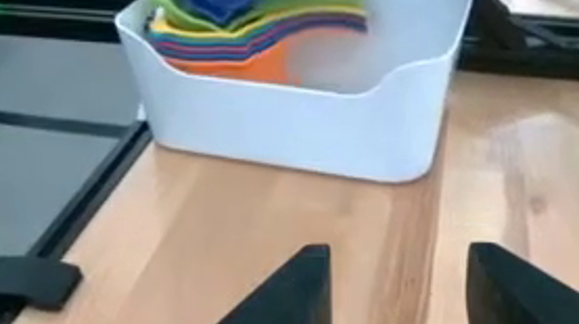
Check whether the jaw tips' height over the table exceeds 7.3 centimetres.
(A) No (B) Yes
(B)
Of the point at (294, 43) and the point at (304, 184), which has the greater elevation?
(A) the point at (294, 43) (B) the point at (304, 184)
(A)
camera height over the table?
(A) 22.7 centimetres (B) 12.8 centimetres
(A)
